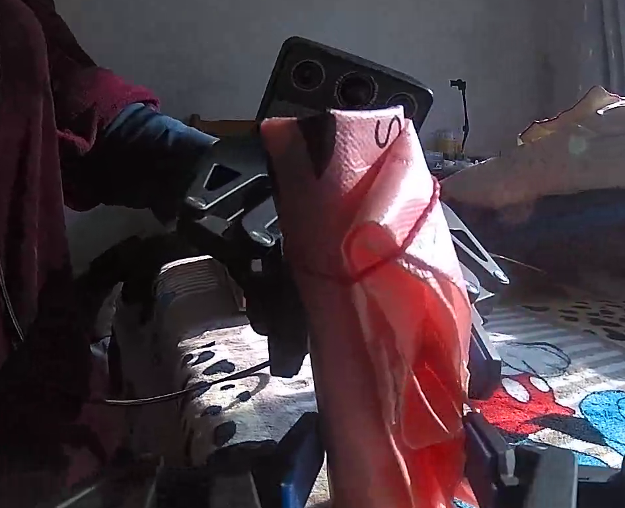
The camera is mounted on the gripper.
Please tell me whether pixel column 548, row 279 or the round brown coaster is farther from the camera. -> No round brown coaster in view, so I can't say.
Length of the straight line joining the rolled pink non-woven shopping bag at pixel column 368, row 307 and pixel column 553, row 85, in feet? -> 8.7ft
